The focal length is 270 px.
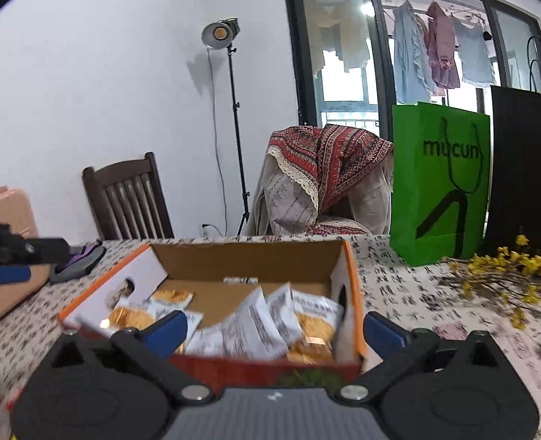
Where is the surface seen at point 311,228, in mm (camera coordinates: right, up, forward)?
(154, -31, 1013)

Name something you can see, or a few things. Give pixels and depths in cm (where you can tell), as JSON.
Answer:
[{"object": "green paper bag", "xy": [439, 184], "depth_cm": 37.2}, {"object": "black bag", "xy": [530, 157]}]

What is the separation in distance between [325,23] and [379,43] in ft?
2.434

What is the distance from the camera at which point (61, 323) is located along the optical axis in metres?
0.229

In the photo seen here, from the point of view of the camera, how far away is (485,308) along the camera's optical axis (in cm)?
27.1

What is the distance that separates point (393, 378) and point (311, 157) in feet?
3.422

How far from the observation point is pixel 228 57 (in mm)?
1513

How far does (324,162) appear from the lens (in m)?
1.006

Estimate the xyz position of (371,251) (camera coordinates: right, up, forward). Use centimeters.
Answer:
(18.5, -5.6, 47.0)

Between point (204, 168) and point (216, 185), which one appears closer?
point (204, 168)

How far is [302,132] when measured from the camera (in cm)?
113.9

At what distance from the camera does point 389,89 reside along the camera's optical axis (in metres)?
1.624

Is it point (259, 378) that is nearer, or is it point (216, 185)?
point (259, 378)

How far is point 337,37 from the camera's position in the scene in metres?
2.202

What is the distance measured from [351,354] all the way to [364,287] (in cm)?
21.1

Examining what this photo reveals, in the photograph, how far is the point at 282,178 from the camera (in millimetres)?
1080

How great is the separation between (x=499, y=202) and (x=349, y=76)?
2564 millimetres

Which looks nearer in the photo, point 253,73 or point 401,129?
point 401,129
